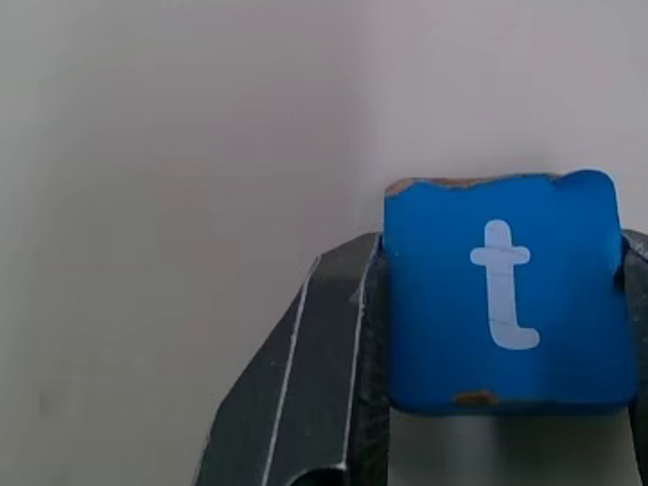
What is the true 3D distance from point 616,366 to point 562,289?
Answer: Roughly 0.012 m
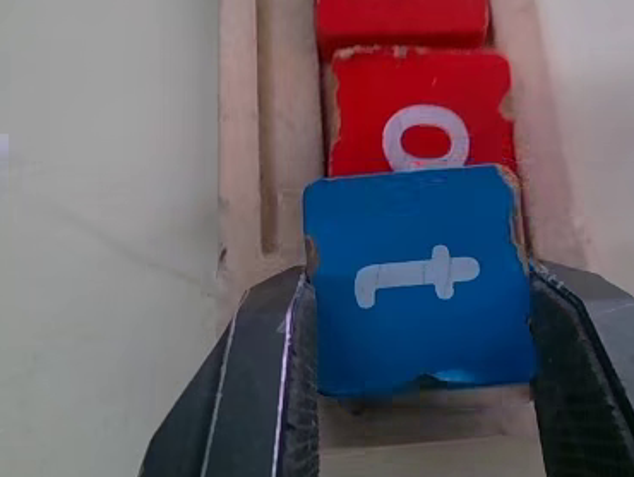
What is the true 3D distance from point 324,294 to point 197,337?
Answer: Roughly 0.033 m
